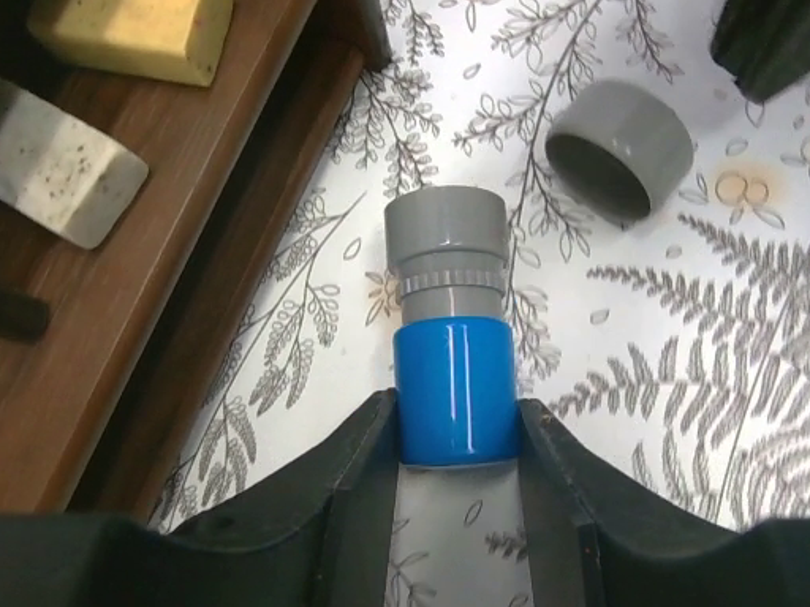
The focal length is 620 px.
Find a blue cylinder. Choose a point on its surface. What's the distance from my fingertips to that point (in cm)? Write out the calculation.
Where the fingertips would meet: pixel (458, 409), depth ~ 14.9 cm
Blue cylinder: pixel (453, 361), depth ~ 13.2 cm
Ahead = object depth - fingertip depth = 13.2 - 14.9 = -1.7 cm
Right of the fingertips ~ -0.1 cm
Down from the fingertips ~ -1.2 cm
Total distance = sqrt(ahead**2 + right**2 + down**2) = sqrt((-1.7)**2 + (-0.1)**2 + (-1.2)**2) = 2.1 cm
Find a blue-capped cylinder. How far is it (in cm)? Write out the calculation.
Location: (446, 233)
Opposite edges: (443, 186), (462, 465)
Size in the image = sqrt((462 - 443)**2 + (465 - 186)**2) = 280 px
Physical size ~ 6.0 cm
Depth = focal length * physical size / size in the image = 620 * 6.0 / 280 = 13.3 cm
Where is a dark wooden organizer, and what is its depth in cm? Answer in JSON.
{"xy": [81, 414], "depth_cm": 11.6}
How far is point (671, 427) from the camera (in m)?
0.151
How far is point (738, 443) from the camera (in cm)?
14.9
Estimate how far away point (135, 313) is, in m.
0.120
